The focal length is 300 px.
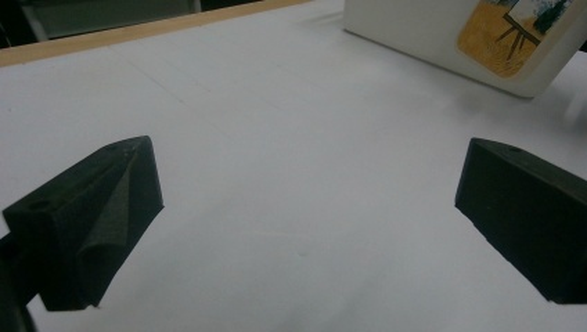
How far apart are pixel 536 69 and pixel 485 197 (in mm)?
388

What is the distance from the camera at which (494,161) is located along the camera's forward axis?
78 millimetres

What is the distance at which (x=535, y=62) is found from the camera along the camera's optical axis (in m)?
0.351

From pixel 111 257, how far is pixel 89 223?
0.011 m

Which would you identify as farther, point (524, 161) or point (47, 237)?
point (524, 161)

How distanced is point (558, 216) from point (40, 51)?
49.7 centimetres

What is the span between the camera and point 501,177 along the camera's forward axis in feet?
0.251

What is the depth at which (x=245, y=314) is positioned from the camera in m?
0.189

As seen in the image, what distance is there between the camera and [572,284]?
0.064 m

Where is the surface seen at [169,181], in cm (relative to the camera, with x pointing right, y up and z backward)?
(-10.5, -1.3, -25.5)

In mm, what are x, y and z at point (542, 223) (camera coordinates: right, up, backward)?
(57, -13, -68)

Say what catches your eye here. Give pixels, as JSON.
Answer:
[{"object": "yellow picture label", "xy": [517, 35]}]

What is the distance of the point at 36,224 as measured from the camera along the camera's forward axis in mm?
52

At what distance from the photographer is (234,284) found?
0.201 metres

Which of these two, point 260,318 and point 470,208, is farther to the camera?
point 260,318

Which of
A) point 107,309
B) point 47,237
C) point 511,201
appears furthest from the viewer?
point 107,309

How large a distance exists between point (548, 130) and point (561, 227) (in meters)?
0.394

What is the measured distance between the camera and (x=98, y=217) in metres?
0.063
